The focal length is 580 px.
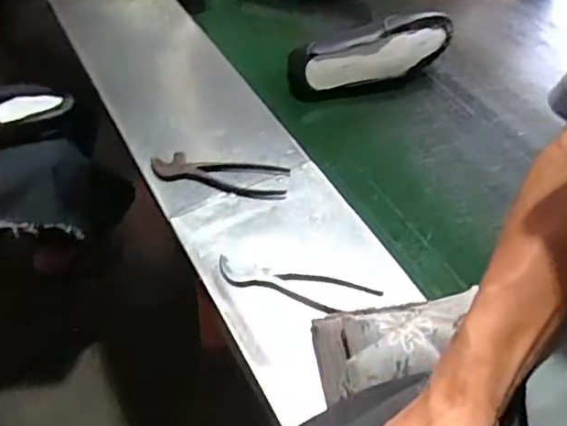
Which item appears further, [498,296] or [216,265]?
[216,265]

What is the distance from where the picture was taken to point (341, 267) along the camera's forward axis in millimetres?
735

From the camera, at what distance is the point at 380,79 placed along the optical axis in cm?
98.3

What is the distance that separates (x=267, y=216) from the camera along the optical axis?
780 millimetres

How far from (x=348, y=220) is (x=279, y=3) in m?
0.608

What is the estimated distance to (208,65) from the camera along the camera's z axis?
3.620 feet

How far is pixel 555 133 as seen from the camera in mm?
941

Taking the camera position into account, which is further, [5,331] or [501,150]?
[5,331]

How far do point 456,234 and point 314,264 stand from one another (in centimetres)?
20.7

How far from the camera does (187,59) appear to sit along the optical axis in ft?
3.601

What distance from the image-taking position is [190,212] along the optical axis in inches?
30.57

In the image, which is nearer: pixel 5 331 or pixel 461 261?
pixel 461 261

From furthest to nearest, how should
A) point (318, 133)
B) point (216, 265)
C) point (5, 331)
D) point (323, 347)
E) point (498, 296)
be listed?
point (5, 331)
point (318, 133)
point (216, 265)
point (323, 347)
point (498, 296)

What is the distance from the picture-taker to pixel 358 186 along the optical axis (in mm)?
891

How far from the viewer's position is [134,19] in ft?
3.729

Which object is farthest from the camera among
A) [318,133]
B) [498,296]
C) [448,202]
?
[318,133]

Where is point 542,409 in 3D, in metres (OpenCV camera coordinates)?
(0.167, 0.127, 0.410)

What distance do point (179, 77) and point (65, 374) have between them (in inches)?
30.79

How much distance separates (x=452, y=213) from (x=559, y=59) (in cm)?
44.5

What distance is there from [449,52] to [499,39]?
182 mm

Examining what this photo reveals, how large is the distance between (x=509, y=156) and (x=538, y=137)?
59 mm

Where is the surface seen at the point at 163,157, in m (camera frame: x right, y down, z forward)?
(-0.177, -0.082, 0.834)

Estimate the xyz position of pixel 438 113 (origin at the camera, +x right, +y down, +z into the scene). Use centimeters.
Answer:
(24.9, -16.5, 97.8)
